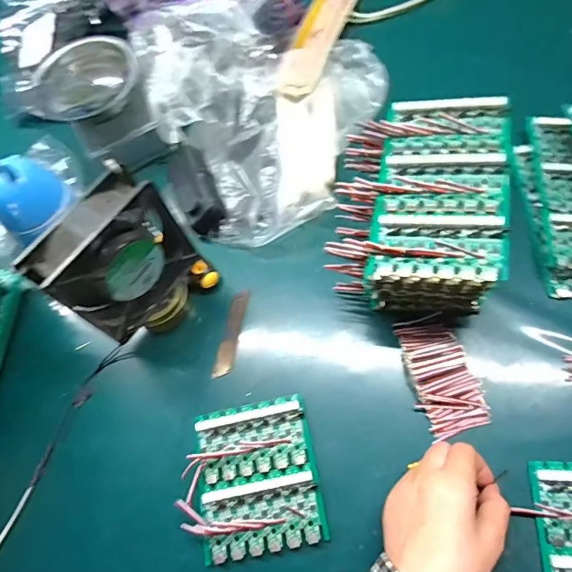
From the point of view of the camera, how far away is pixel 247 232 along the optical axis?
484 millimetres

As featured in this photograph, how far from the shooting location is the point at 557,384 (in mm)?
365

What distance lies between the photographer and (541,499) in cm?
32.0

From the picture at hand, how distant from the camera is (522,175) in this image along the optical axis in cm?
46.4

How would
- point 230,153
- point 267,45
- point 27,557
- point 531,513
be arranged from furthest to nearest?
point 267,45 > point 230,153 > point 27,557 > point 531,513

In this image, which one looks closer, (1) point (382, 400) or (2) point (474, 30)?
(1) point (382, 400)

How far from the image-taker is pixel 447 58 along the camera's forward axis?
0.652m

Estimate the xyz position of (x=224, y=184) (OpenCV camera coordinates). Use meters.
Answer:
(-0.069, -0.112, 0.499)

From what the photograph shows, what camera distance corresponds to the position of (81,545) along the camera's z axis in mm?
372

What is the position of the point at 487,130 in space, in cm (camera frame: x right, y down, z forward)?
(17.9, -13.5, 38.4)

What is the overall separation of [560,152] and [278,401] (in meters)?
0.395

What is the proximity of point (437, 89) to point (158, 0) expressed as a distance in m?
0.416

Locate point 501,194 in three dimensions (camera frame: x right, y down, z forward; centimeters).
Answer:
(17.8, -7.3, 35.2)

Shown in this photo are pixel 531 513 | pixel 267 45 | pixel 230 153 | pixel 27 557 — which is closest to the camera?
pixel 531 513

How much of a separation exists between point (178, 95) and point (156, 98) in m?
0.025

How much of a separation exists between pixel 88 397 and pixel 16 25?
0.528 metres

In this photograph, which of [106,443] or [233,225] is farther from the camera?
[233,225]

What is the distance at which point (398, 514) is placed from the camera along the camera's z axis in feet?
0.973

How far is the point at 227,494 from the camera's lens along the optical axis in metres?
0.358

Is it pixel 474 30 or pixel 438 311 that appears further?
pixel 474 30

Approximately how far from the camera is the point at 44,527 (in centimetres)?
37.7

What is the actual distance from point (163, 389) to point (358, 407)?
0.204 metres

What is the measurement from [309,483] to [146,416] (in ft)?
0.606
